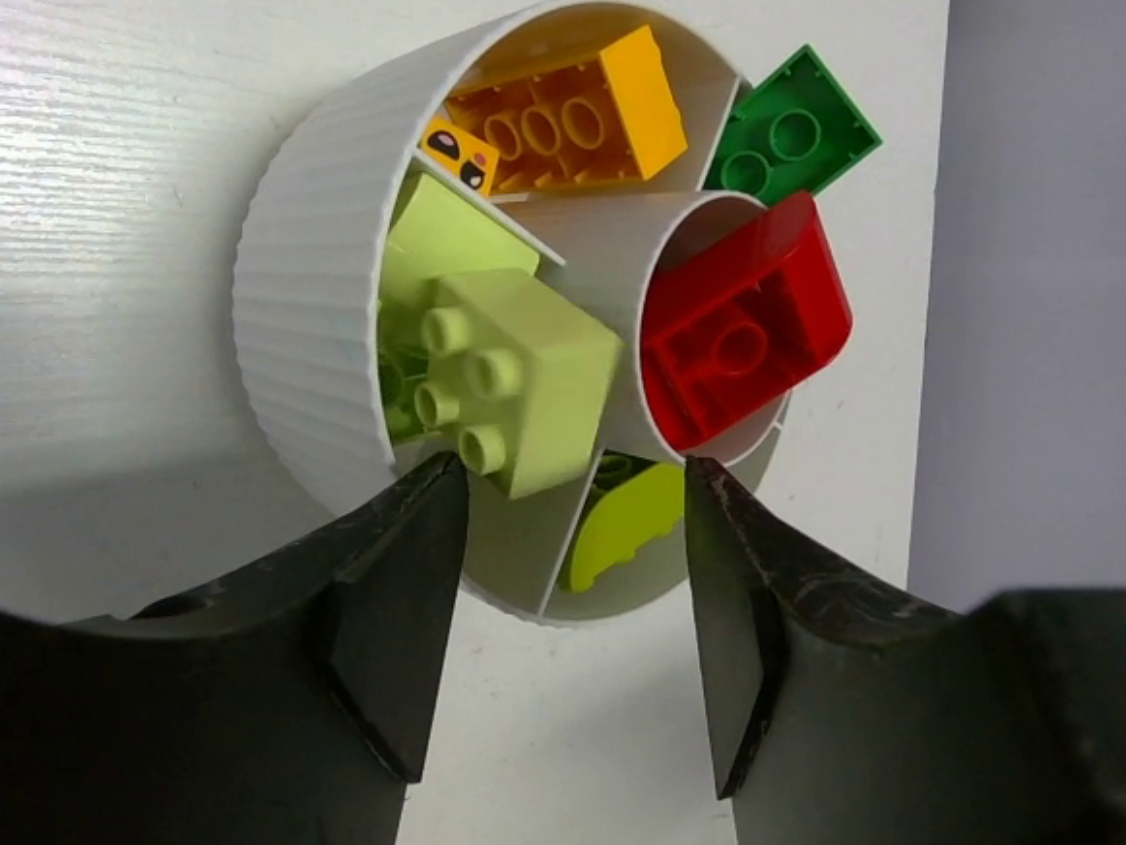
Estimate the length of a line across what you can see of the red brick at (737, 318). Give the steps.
Actual span ~ 3.6 cm
Edge pixels: (699, 254), (783, 393)
Apparent span = sqrt((783 - 699)**2 + (393 - 254)**2) = 162 px
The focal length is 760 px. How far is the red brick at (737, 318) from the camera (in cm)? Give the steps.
Distance = focal length * actual span / apparent span = 760 * 3.6 / 162 = 16.9 cm
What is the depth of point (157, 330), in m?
0.19
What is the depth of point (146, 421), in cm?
19.5
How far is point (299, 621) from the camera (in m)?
0.07
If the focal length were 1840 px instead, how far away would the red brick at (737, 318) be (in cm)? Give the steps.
Distance = focal length * actual span / apparent span = 1840 * 3.6 / 162 = 40.9 cm
